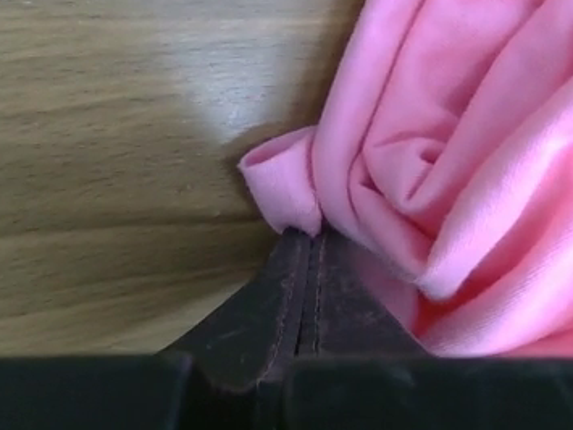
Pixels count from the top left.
The range from the camera to pixel x=129, y=54 is 118 millimeters.
From where the picture was taken, pixel x=68, y=63 is about 114 millimeters away.
Pixel x=65, y=118 appears at a camera distance of 118 millimeters.
Pixel x=346, y=151 is at a depth of 136 millimeters.
Pixel x=330, y=146 lies at roughly 135 millimeters from the camera.
A string stretched from pixel x=65, y=118 to pixel x=346, y=151 would measure 56 millimeters.
